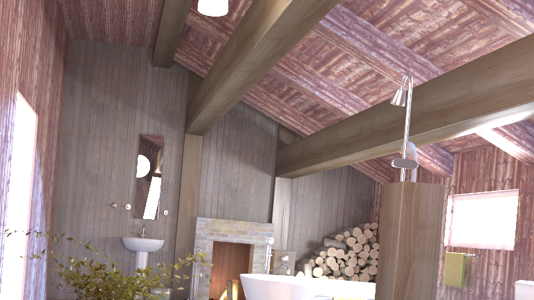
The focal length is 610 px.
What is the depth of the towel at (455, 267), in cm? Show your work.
Endpoints: (455, 252), (453, 286)
Actual size ≈ 36.4 cm
Apparent size = √((455 − 453)² + (286 − 252)²) = 34 px
Distance from the camera = focal length × actual size ÷ apparent size = 610 × 36.4 ÷ 34 = 653.1 cm
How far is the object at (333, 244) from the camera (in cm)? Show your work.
Endpoints: (323, 241), (346, 246)
Actual size ≈ 32.6 cm
Apparent size = √((346 − 323)² + (246 − 241)²) = 24 px
Distance from the camera = focal length × actual size ÷ apparent size = 610 × 32.6 ÷ 24 = 828.6 cm
